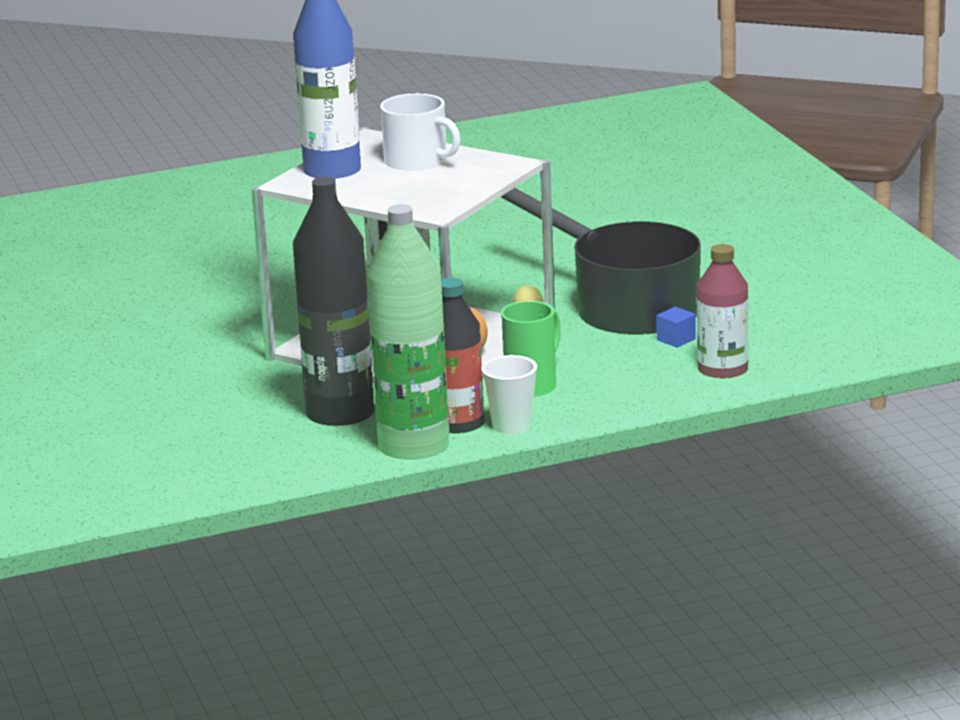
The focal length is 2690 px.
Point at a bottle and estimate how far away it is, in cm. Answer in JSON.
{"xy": [722, 317], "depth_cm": 340.5}
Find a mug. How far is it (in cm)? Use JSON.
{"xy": [416, 132], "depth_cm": 346.5}
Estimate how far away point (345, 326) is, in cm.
331.1
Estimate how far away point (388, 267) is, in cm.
317.9
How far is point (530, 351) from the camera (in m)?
3.390
